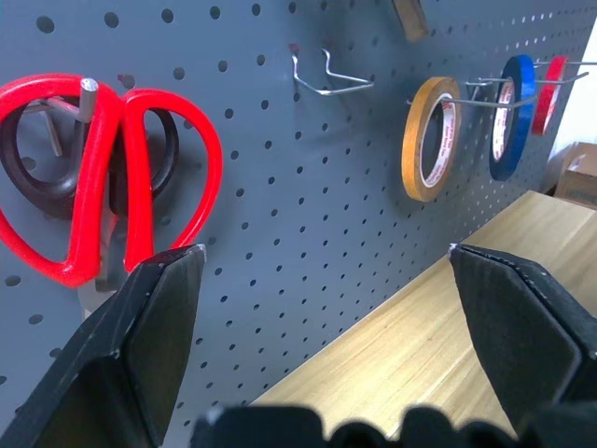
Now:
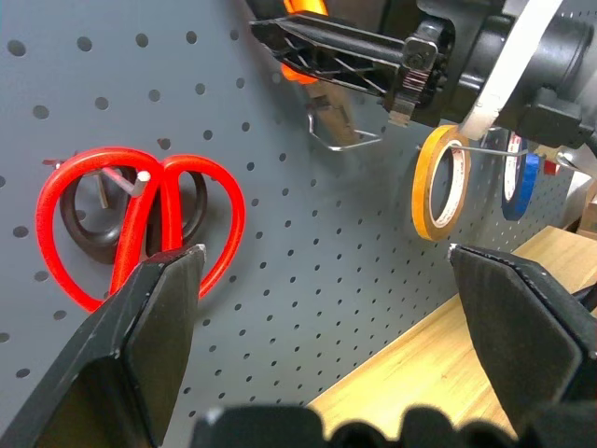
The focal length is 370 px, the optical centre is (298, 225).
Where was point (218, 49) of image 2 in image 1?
out of view
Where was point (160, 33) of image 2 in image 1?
out of view
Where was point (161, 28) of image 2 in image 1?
out of view
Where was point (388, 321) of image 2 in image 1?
[374, 286]
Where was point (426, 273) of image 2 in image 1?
[412, 237]
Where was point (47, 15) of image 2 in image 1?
out of view
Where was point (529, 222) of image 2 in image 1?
[512, 186]
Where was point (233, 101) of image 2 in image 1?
[208, 34]
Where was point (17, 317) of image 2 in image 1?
out of view
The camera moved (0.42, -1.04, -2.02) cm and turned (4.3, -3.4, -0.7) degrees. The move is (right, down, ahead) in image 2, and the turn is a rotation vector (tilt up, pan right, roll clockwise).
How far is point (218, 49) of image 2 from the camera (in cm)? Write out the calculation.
Same point in image 1: out of view, so can't triangulate
Depth: about 19.4 cm
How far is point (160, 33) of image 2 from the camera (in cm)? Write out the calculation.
Same point in image 1: out of view, so can't triangulate
Depth: about 17.6 cm
